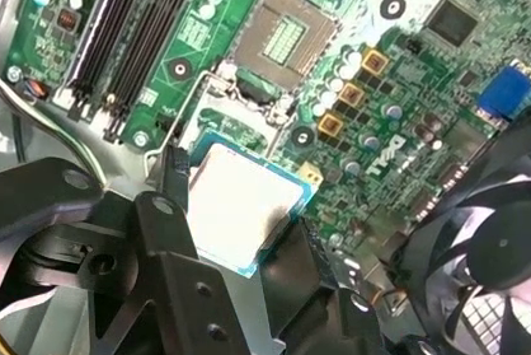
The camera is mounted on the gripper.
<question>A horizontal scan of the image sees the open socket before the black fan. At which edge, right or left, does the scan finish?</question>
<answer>Right</answer>
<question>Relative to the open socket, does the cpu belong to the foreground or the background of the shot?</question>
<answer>The foreground</answer>
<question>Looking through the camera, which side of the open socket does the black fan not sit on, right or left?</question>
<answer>Left</answer>
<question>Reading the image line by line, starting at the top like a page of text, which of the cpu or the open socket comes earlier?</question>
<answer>The open socket</answer>
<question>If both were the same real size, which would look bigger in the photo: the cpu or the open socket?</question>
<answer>The cpu</answer>
